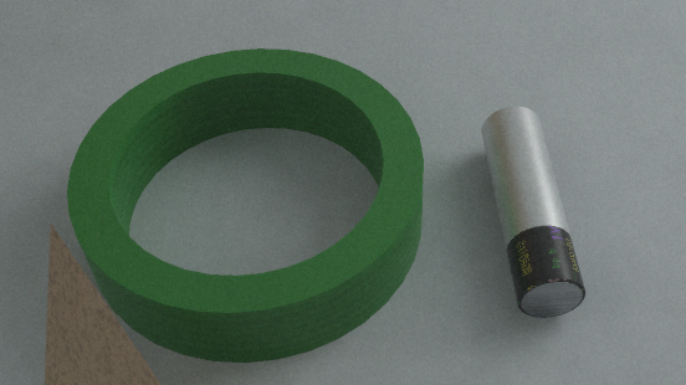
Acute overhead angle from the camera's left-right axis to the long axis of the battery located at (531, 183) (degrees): 87
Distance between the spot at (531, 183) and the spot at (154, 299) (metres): 0.107
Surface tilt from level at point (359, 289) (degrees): 90
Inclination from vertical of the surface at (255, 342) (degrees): 0
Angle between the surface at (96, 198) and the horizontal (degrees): 0
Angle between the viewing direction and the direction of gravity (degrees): 41
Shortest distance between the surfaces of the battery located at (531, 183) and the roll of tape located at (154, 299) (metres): 0.021
